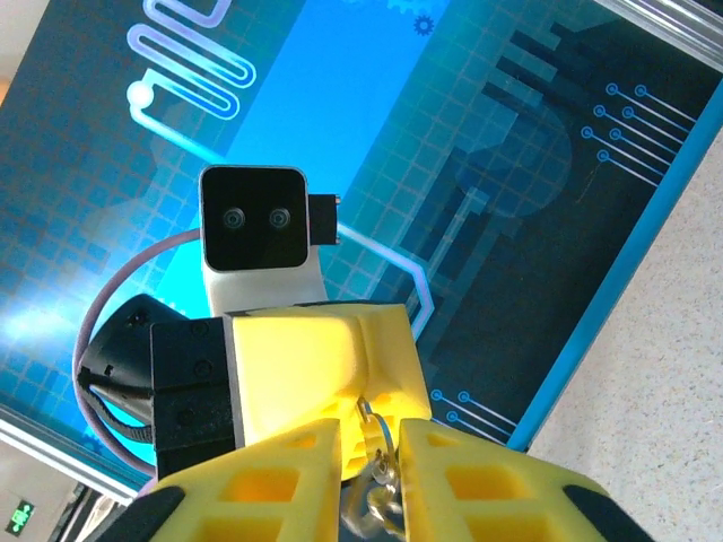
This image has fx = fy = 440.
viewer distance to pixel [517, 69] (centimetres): 66.7
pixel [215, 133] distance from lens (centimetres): 68.0
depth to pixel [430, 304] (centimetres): 69.6
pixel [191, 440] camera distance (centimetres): 15.0
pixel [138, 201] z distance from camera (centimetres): 68.9
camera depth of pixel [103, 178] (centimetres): 68.6
